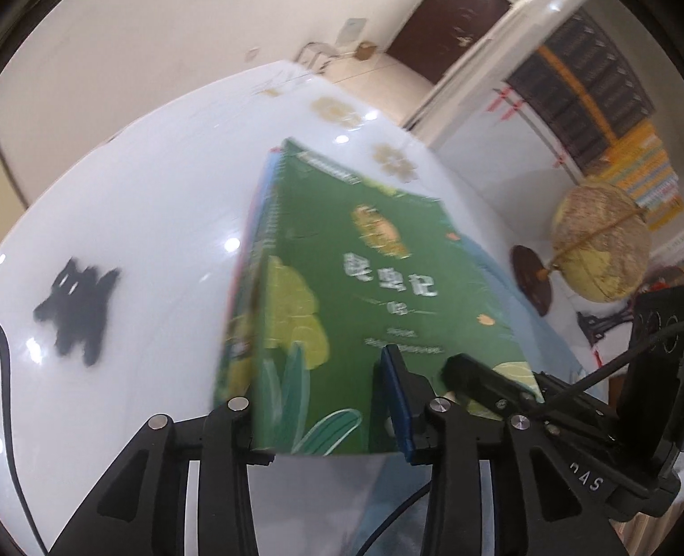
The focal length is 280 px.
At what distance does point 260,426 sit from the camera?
2.76 inches

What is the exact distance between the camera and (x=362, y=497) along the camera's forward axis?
6.04 inches

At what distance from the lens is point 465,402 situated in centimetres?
11.1

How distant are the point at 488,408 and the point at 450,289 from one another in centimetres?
8.8

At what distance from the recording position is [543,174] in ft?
1.122

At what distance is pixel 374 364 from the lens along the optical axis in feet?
0.377

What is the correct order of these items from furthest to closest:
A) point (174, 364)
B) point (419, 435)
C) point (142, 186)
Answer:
point (142, 186) → point (174, 364) → point (419, 435)

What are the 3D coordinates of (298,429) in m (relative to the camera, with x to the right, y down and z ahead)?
(-0.014, 0.050, 0.080)

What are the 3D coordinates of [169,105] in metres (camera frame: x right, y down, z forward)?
(-0.196, -0.199, 0.223)

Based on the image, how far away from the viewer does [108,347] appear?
0.410 feet

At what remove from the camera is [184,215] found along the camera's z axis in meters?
0.186

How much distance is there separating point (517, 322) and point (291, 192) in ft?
1.082

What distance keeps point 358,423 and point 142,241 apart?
0.617ft

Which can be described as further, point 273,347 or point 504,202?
point 504,202

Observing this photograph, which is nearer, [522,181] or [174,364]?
[174,364]

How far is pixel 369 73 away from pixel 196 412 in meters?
3.430

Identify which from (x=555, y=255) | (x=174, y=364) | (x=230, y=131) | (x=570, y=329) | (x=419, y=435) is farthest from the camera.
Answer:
(x=570, y=329)

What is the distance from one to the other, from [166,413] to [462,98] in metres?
0.504

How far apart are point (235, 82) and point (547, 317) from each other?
0.628 metres

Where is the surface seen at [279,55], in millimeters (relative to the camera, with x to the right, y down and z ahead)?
(-431, -1569, 1429)

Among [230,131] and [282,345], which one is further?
[230,131]

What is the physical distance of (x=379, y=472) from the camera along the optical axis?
16.8 cm

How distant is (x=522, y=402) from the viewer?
90mm
